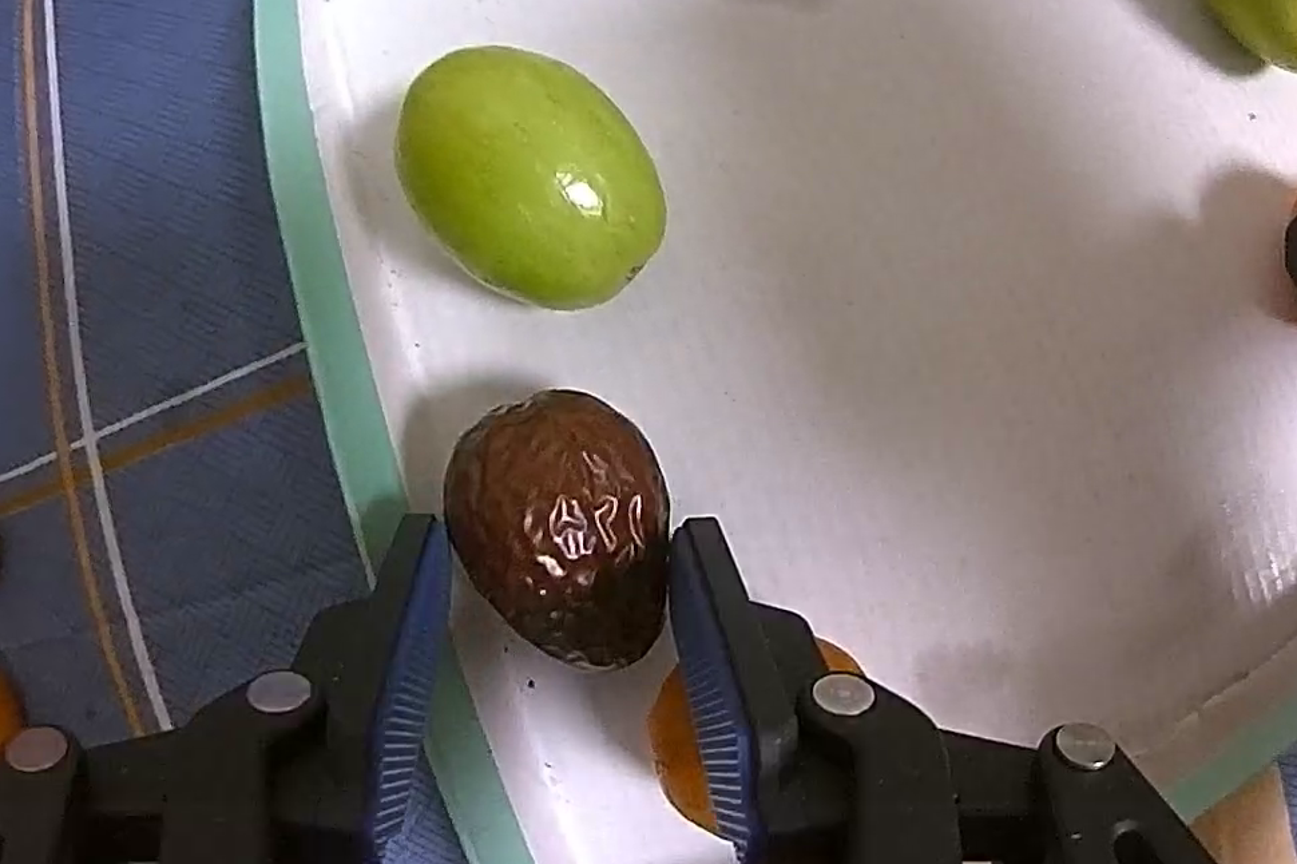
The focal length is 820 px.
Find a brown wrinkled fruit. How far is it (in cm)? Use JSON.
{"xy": [558, 524], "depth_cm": 11.2}
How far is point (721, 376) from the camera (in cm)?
14.7
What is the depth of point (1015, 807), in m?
0.061
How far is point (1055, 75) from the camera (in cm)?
14.8
